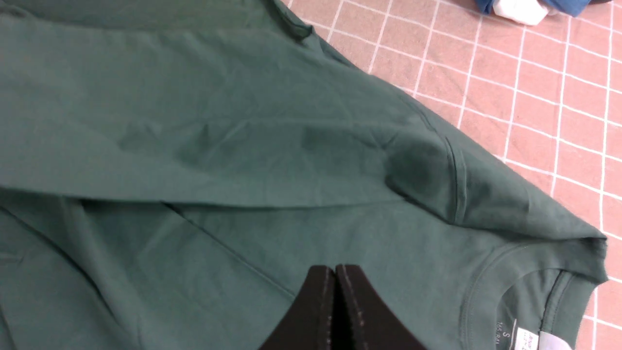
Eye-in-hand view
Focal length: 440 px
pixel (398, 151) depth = 400 millimeters
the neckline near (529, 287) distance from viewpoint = 372 millimeters
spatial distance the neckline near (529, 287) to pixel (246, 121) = 282 millimeters
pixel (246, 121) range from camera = 395 millimeters
